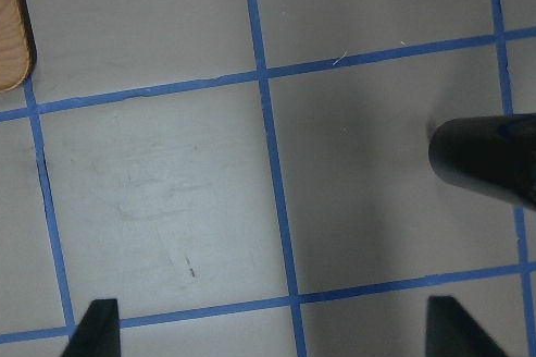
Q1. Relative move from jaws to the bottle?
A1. It's 18.3 centimeters to the right, 1.6 centimeters up and 18.5 centimeters forward.

